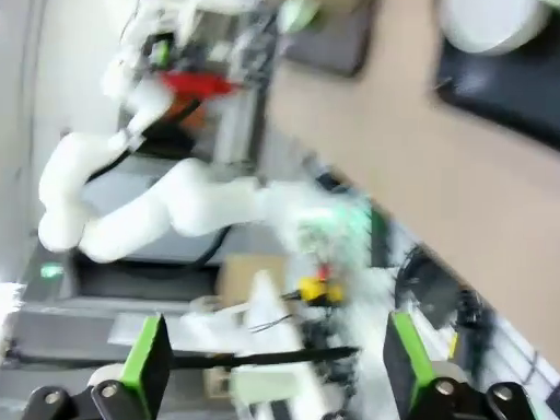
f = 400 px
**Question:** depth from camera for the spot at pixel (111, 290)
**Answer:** approx. 5.20 metres

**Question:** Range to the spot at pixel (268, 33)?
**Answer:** approx. 3.78 metres

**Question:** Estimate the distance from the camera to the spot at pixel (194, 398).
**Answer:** approx. 2.99 metres

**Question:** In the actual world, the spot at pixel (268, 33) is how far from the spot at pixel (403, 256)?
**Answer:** approx. 3.62 metres

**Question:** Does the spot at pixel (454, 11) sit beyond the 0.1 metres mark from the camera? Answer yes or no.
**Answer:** yes

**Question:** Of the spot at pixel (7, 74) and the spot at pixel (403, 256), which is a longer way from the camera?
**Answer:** the spot at pixel (7, 74)

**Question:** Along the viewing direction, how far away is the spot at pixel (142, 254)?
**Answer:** approx. 4.34 metres

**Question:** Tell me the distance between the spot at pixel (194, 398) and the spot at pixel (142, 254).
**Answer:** approx. 1.92 metres

